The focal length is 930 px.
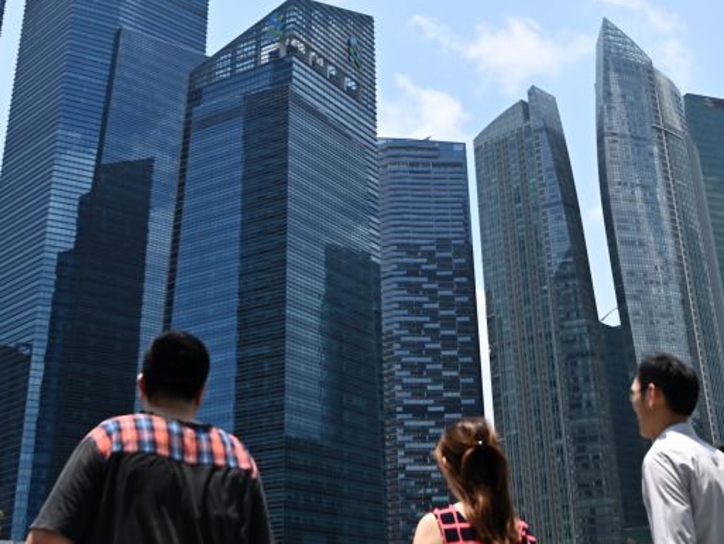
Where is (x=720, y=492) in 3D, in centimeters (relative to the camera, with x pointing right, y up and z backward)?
(135, -81, -357)

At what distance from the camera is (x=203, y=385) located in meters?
3.23

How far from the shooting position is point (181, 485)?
306 centimetres

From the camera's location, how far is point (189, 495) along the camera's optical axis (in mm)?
3059

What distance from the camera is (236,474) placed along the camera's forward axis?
3232 millimetres

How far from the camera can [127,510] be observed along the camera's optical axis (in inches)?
117

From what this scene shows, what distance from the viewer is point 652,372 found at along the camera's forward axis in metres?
3.89

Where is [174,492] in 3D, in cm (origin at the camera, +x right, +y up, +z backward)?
(-59, -68, -304)

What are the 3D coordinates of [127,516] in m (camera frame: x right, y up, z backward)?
(-0.71, -0.73, -2.95)

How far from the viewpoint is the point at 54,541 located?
9.49 ft

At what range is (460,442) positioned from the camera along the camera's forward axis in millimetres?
3800

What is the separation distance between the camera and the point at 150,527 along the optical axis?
2956 mm
